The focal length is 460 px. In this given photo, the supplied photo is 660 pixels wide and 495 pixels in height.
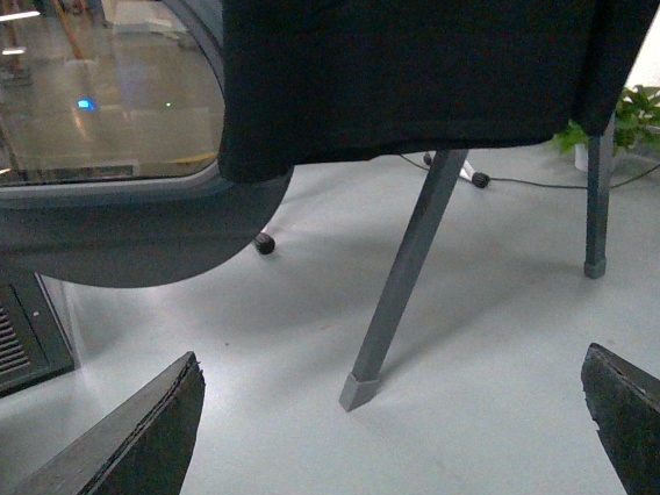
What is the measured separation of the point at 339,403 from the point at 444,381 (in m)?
0.175

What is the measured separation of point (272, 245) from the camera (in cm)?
112.8

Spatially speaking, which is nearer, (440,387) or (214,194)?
(214,194)

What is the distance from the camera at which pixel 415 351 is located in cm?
81.1

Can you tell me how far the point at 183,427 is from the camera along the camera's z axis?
0.088 meters

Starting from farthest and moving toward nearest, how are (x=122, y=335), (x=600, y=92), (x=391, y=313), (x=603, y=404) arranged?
(x=122, y=335) → (x=391, y=313) → (x=600, y=92) → (x=603, y=404)

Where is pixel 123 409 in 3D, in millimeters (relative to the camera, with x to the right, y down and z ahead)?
(-36, 28, 81)

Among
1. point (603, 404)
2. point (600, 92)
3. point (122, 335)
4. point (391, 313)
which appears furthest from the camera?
point (122, 335)

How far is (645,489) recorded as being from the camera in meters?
0.080

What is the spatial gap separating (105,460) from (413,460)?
0.645 m

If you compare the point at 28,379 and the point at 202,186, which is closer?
the point at 202,186

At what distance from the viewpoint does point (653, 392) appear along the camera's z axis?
0.078 metres

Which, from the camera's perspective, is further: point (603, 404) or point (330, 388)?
point (330, 388)

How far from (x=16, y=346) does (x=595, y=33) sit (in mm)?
975

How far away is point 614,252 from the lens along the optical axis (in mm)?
1063

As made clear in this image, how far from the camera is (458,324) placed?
86.3 centimetres

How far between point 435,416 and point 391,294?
20.8 centimetres

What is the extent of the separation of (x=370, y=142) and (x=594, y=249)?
29.10 inches

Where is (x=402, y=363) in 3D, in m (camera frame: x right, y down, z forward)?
(0.125, 0.199, 0.789)

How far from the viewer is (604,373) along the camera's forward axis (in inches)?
3.47

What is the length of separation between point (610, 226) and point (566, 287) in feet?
1.181

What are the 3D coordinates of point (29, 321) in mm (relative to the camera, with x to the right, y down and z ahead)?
(-522, 129, 811)

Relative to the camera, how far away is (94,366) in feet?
2.849
